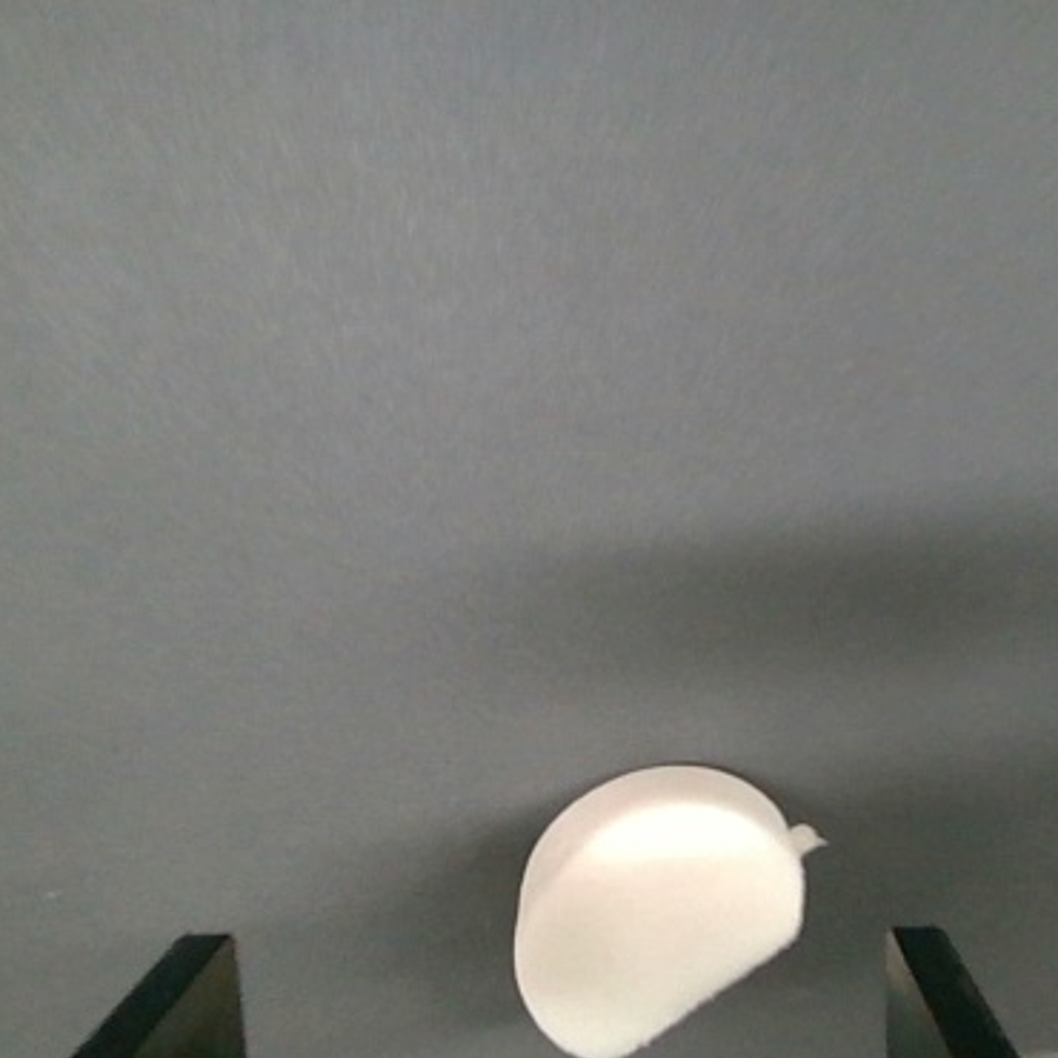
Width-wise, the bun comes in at 0.07 m.
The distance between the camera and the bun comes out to 0.23 m.
